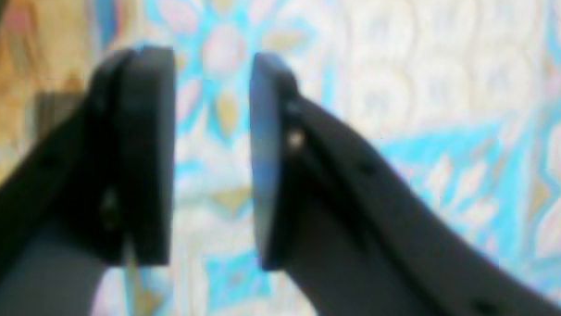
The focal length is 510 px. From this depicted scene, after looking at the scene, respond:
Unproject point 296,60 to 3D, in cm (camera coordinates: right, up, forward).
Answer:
(0.5, 3.4, 17.7)

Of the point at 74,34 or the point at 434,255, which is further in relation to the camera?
the point at 74,34

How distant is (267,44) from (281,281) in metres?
0.093

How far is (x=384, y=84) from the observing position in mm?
195

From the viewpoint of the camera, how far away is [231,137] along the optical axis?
17.7 cm

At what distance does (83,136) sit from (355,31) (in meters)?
0.123

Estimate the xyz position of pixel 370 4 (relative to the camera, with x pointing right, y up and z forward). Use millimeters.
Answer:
(31, 54, 182)

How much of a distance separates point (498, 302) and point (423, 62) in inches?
5.88

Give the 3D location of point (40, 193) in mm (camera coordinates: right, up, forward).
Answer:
(-36, -5, 72)

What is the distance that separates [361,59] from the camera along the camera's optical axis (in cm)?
18.8

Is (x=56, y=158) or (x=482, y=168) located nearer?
(x=56, y=158)

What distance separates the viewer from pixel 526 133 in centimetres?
23.3

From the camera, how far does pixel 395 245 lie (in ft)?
0.228

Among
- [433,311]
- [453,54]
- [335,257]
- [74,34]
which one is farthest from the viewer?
[453,54]

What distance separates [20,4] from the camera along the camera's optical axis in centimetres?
13.5

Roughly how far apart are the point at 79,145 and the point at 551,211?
23.4cm

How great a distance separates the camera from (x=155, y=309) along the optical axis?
187 millimetres

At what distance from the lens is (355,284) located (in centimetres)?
7.8

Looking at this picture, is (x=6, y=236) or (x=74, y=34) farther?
(x=74, y=34)

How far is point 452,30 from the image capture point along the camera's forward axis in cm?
20.0

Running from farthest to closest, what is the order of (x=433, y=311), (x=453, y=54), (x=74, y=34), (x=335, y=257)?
1. (x=453, y=54)
2. (x=74, y=34)
3. (x=335, y=257)
4. (x=433, y=311)

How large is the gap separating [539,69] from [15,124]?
0.203 m
